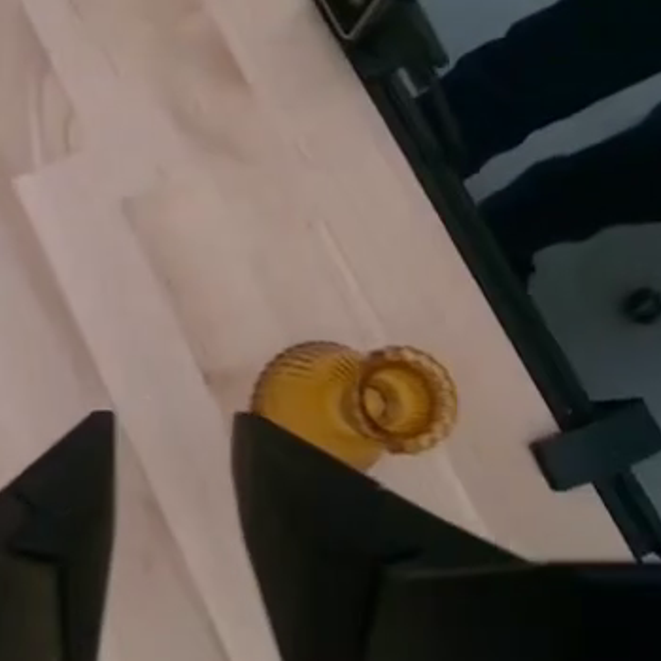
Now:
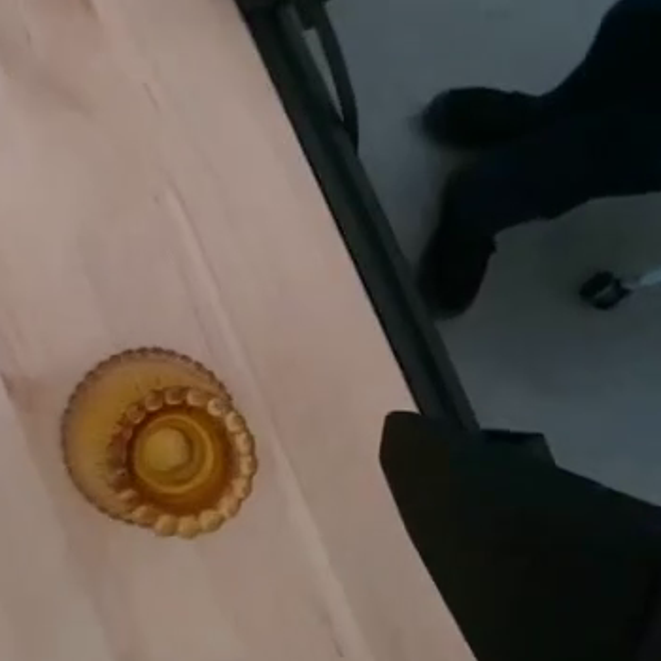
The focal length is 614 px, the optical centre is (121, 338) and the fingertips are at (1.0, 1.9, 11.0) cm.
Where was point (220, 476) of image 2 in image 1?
[425, 418]
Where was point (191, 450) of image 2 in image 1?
[389, 404]
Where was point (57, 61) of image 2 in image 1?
[223, 127]
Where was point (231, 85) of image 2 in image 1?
[358, 138]
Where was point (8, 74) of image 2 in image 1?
[187, 139]
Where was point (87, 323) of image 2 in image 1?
[265, 326]
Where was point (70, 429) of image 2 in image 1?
[262, 406]
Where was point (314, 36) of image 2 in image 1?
[427, 94]
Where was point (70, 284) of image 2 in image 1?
[249, 295]
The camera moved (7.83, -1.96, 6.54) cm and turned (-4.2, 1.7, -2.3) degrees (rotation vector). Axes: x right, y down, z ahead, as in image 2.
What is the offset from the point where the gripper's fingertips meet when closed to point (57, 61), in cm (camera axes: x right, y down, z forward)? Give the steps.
Same point in image 1: (223, 127)
Lens distortion: small
With the camera's turn undone = (223, 127) rotated by (4.2, -1.7, 2.3) degrees = (216, 81)
Shift in x = 216 - 57 = 159 px
Pixels from centre = 216 - 121 = 95 px
Depth = (focal length · move right - pixels from centre · move ahead) / shift = (614 · 7.83 - 95 · 6.54) / 159 = (4807.62 - 621.3) / 159 = 4186.32 / 159 = 26.3 cm
Right of the camera = (x - centre x) · depth / focal length = (57 - 121) · 26.3 / 614 = -2.7 cm
Down from the camera = (y - centre y) · depth / focal length = (61 - 338) · 26.3 / 614 = -11.9 cm
Offset = (right, down, depth) - fingertips = (-2.7, -11.9, 26.3) - (1.0, 1.9, 11.0) = (-3.7, -13.8, 15.3) cm
Would the fingertips close on that exact spot? no
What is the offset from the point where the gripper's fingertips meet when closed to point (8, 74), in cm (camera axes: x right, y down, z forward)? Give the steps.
Same point in image 1: (187, 139)
Lens distortion: small
With the camera's turn undone = (187, 139) rotated by (4.2, -1.7, 2.3) degrees = (179, 91)
Shift in x = 179 - 8 = 171 px
Pixels from centre = 179 - 121 = 58 px
Depth = (focal length · move right - pixels from centre · move ahead) / shift = (614 · 7.83 - 58 · 6.54) / 171 = (4807.62 - 379.32) / 171 = 4428.3 / 171 = 25.9 cm
Right of the camera = (x - centre x) · depth / focal length = (8 - 121) · 25.9 / 614 = -4.8 cm
Down from the camera = (y - centre y) · depth / focal length = (74 - 338) · 25.9 / 614 = -11.1 cm
Offset = (right, down, depth) - fingertips = (-4.8, -11.1, 25.9) - (1.0, 1.9, 11.0) = (-5.8, -13.0, 14.9) cm
Would the fingertips close on that exact spot? no
